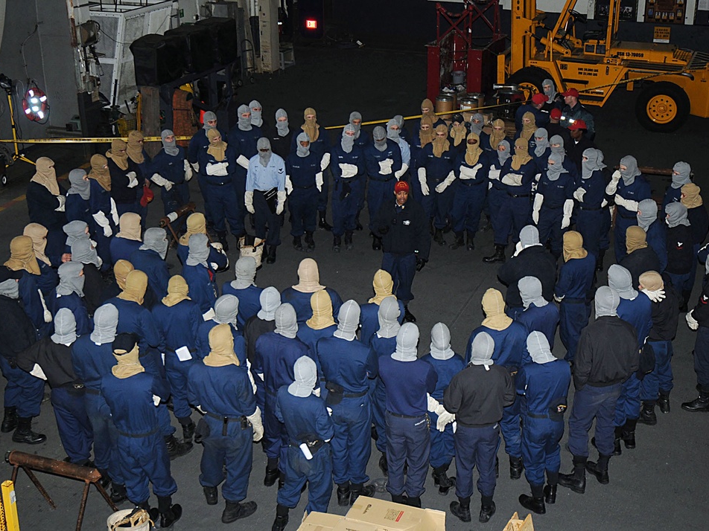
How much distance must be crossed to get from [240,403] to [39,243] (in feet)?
11.7

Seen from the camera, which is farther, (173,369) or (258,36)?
(258,36)

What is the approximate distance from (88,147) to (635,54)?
10.8 meters

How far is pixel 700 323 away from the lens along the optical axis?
8.22 meters

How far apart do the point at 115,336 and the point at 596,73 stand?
1307 centimetres

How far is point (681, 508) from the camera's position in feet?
23.7

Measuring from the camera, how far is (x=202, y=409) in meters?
6.92

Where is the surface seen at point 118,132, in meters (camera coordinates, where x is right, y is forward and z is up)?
(-4.49, 15.95, 2.54)

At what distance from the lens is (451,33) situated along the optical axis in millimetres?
18428

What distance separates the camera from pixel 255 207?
11.4m

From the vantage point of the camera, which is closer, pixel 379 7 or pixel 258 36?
pixel 258 36

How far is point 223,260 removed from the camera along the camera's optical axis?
9.39 meters

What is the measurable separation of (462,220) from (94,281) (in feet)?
17.8

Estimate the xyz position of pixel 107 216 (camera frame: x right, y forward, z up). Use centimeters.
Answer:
(-317, 1077, 63)

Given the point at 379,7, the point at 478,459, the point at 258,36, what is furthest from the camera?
the point at 379,7

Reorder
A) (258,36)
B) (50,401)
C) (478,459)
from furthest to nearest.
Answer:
(258,36)
(50,401)
(478,459)

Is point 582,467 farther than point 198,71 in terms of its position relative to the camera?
No

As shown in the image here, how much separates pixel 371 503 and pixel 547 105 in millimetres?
9354

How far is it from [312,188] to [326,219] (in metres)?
1.77

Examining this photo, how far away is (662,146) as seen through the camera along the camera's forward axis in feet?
53.4

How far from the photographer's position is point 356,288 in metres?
11.0

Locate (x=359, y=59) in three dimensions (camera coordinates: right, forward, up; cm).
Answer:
(13, 2308, 567)

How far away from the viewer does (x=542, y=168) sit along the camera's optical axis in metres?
11.3
